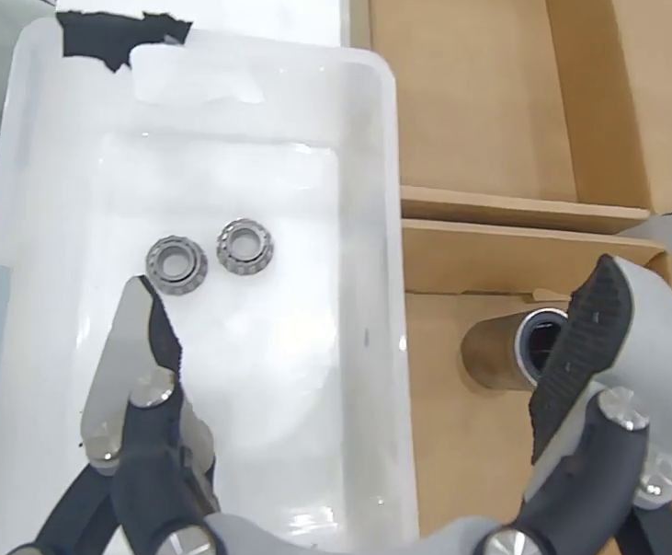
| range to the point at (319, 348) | 308mm |
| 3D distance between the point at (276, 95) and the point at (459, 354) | 221mm |
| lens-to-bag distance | No bag in this image |
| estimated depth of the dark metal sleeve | 265mm |
